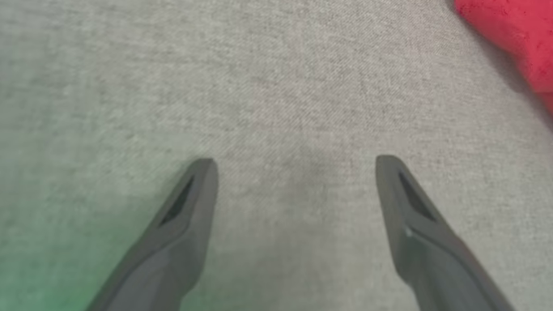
The vector from the surface at 183,199 to the surface at 286,288 has a length of 4 centimetres.
From the lens, the surface at 286,288 is about 11 centimetres away.
Measured point to point, the surface at 293,43 and the surface at 281,194 are 5 centimetres apart.
Measured from the camera, the surface at 334,49 is 14 centimetres away.
Looking through the camera, the surface at 183,199 is about 9 centimetres away.
The picture puts the surface at 397,107 at a depth of 14 centimetres.
The picture puts the surface at 293,43 at a depth of 13 centimetres.
